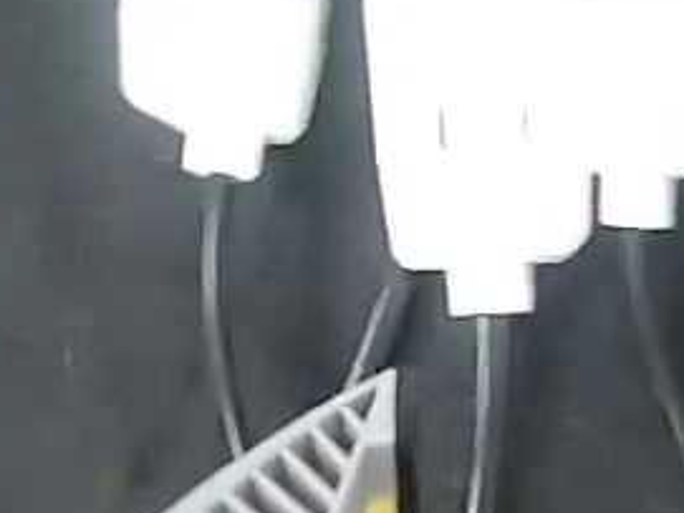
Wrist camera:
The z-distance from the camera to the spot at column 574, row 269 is 0.172 metres.
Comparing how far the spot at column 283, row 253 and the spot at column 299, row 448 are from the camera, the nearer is the spot at column 299, row 448.
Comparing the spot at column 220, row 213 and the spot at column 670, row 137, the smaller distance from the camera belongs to the spot at column 670, row 137.
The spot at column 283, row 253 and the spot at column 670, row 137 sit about 0.066 metres from each other.
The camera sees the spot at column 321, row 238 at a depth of 0.185 metres.
